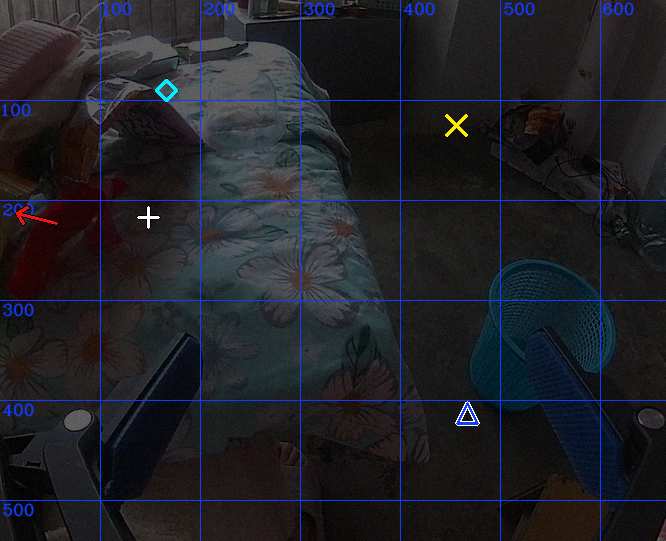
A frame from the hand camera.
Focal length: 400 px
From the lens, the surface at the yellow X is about 58.0 inches away.
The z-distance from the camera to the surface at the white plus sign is 11.3 inches.
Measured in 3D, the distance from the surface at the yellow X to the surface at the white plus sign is 56.9 inches.
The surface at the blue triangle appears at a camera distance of 27.9 inches.
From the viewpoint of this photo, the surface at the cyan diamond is 16.2 inches away.
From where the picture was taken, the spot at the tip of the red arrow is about 8.0 inches away.
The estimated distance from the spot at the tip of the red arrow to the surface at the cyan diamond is 10.8 inches.
